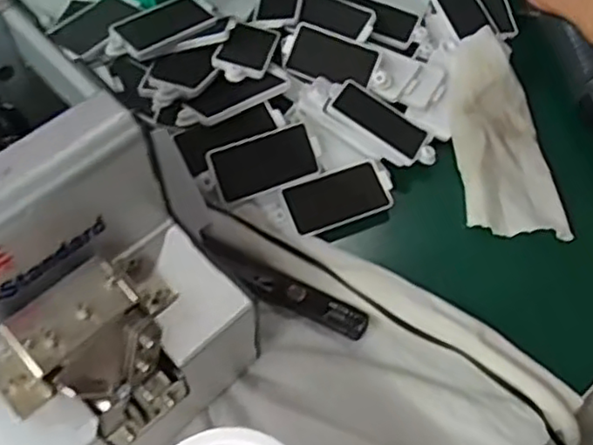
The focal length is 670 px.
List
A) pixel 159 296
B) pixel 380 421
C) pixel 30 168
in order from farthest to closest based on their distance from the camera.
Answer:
pixel 380 421 → pixel 159 296 → pixel 30 168

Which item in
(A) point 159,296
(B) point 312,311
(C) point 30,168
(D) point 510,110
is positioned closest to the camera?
(C) point 30,168

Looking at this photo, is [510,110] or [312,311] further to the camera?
[510,110]

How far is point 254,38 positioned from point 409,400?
0.247m

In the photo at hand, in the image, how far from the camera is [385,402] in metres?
0.333

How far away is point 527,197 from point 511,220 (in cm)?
1.9

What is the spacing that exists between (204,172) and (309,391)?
0.131 m

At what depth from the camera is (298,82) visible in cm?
41.7

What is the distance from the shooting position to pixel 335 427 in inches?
12.71

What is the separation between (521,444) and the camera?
1.078 feet

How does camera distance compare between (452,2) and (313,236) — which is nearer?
(313,236)

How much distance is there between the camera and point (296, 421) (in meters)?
0.325

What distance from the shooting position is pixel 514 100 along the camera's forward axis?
423 mm

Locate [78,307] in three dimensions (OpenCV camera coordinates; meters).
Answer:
(-0.079, 0.031, 0.249)

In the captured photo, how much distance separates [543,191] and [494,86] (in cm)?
7.5

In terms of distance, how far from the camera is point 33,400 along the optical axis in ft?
0.839

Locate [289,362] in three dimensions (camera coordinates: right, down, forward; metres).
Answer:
(-0.003, 0.072, 0.346)

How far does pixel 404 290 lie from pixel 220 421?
0.379 feet

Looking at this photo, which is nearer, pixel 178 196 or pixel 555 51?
pixel 178 196

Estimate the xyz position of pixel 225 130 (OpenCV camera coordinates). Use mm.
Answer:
(-40, -52, 383)

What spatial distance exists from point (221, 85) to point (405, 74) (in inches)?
4.49

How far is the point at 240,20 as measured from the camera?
44.9 centimetres

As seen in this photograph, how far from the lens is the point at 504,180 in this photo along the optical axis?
397 mm
